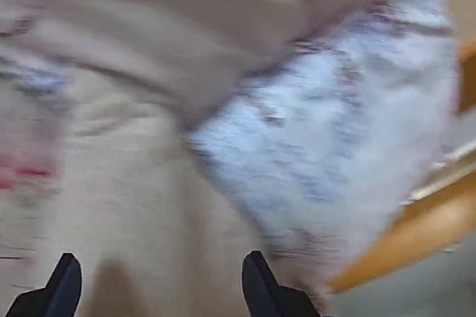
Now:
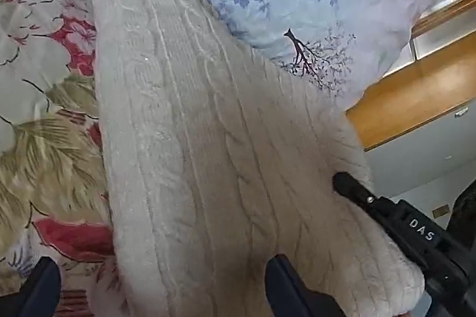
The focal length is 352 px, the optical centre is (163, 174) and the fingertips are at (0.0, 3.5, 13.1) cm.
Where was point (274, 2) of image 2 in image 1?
[296, 208]
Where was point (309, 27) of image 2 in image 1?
[319, 223]
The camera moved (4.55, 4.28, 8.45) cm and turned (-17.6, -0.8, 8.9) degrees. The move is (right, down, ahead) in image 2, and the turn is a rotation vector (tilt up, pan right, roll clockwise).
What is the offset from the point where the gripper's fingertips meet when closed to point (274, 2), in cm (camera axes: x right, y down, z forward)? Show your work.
Same point in image 1: (296, 208)
Lens distortion: too large to triangulate
Depth ~ 23.7 cm
Right of the camera ~ 8.5 cm
Down from the camera ~ -13.2 cm
From the fingertips = (right, down, depth) - fingertips = (8.5, -13.2, 23.7) - (0.0, 3.5, 13.1) = (8.5, -16.7, 10.6) cm
Between the fingers? no
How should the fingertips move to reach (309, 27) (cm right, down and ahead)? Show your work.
Same point in image 1: (319, 223)
Lens distortion: too large to triangulate
Depth ~ 26.3 cm
Right of the camera ~ 12.5 cm
Down from the camera ~ -12.6 cm
From the fingertips = (right, down, depth) - fingertips = (12.5, -12.6, 26.3) - (0.0, 3.5, 13.1) = (12.5, -16.1, 13.2) cm
Between the fingers? no
